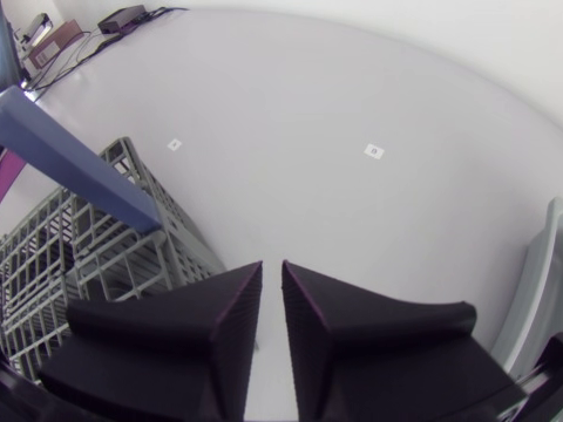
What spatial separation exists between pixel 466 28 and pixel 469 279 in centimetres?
37.6

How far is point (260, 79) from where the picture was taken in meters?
0.344

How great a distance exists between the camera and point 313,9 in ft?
1.384

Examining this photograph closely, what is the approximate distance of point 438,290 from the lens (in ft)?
0.624

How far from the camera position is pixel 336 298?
6.2 centimetres

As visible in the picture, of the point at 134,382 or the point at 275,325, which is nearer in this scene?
the point at 134,382

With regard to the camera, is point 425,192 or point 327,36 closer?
point 425,192

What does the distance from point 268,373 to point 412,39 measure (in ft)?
1.698

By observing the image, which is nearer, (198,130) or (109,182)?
(109,182)

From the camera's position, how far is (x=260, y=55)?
37.7 centimetres

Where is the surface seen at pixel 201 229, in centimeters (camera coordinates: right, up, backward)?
(-7.7, -1.8, -24.7)

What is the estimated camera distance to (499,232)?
0.199 m

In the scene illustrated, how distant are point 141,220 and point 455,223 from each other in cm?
24.9

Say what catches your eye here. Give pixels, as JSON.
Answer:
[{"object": "basket", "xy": [63, 258]}]

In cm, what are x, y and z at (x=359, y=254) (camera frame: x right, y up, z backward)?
(6.5, -3.7, -21.6)

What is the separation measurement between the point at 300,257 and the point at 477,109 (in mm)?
310

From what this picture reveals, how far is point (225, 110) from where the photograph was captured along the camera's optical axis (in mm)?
321

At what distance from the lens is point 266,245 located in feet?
0.759
